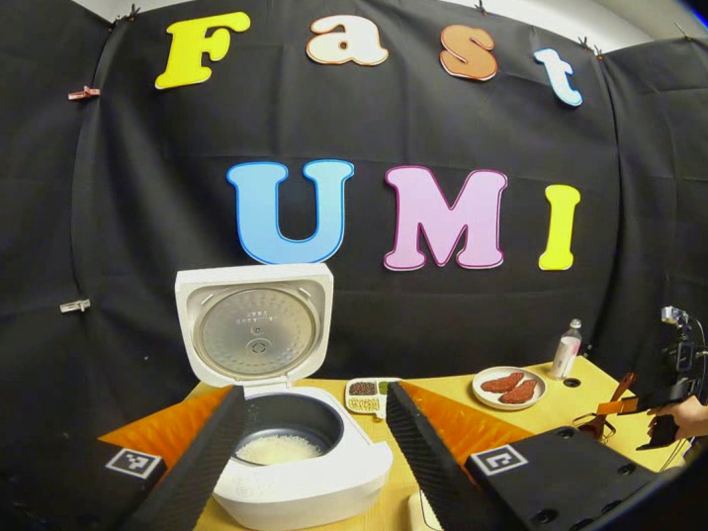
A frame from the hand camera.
Given the rice cooker seen at 307,467 and point 68,192, return the one closer to the camera.
Answer:
rice cooker seen at 307,467
100 cm: is point 185,310 farther than that from the camera?
Answer:
No.
In this picture, how far from the camera is point 177,288? Report lengths in centimetres. Round it. Just the number.
Answer:
38
